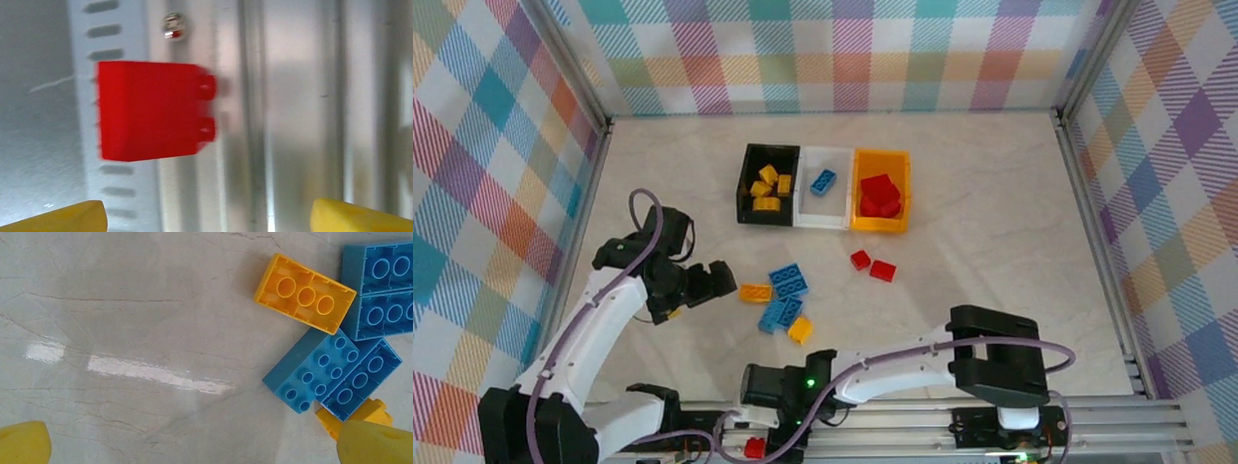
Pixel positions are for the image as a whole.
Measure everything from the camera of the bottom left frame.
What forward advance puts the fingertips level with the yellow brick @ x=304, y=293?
10.5 centimetres.
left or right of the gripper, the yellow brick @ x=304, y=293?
Right.
